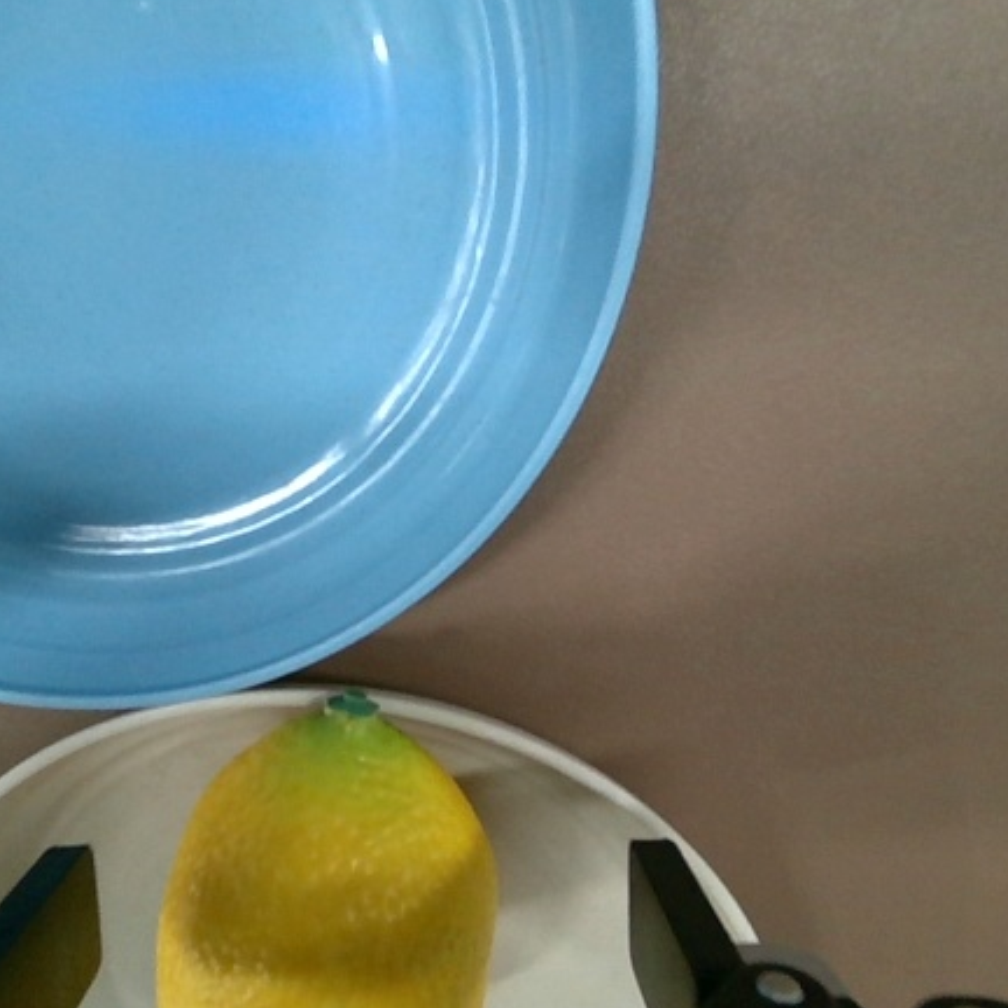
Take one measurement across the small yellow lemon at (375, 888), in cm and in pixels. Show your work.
True span ≈ 5.9 cm
Opposite edges: (166, 888), (498, 888)
Span in the image = 498 − 166 = 332 px
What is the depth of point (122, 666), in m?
0.16
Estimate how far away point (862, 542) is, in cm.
17.5
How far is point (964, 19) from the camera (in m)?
0.15
